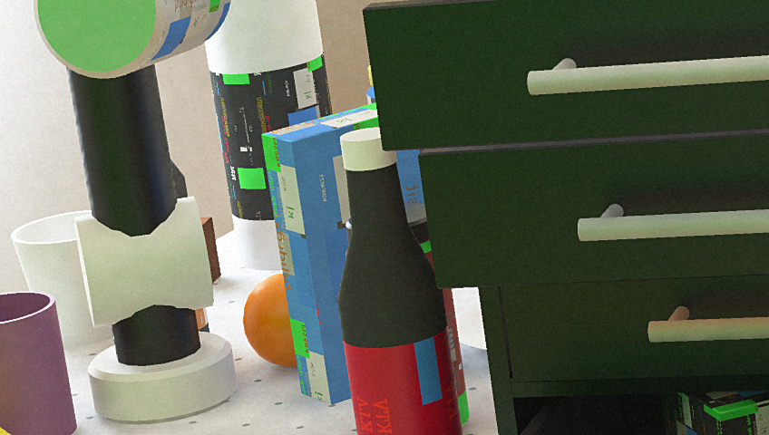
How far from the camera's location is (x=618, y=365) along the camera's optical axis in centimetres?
166.2

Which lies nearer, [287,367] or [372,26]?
[372,26]

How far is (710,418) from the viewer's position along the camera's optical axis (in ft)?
5.44

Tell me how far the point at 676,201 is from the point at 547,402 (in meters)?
0.25

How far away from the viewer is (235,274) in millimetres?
2361

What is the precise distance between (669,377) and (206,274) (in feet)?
1.50

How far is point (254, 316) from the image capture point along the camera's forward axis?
6.840ft

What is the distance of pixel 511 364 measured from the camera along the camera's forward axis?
1682 millimetres

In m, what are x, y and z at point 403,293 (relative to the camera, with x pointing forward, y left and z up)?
(1.721, -0.010, -0.042)

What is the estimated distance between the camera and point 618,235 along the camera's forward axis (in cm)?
149.4

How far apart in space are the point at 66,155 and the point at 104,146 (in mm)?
906

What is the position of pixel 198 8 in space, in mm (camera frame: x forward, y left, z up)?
(1639, 99, 111)

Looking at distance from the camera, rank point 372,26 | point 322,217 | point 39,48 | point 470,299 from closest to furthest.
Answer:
point 372,26 < point 322,217 < point 470,299 < point 39,48

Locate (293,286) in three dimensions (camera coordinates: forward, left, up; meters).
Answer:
(2.017, 0.060, -0.045)

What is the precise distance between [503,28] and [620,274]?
150 millimetres

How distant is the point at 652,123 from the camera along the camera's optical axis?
1457 mm

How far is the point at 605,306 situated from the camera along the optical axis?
5.429ft

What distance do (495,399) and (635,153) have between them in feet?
0.78

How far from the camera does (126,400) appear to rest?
202.6cm

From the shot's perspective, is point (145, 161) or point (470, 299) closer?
point (145, 161)

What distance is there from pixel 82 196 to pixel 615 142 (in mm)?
1464

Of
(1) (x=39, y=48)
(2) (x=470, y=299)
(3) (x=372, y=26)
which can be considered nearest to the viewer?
(3) (x=372, y=26)

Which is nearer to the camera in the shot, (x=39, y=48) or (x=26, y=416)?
(x=26, y=416)
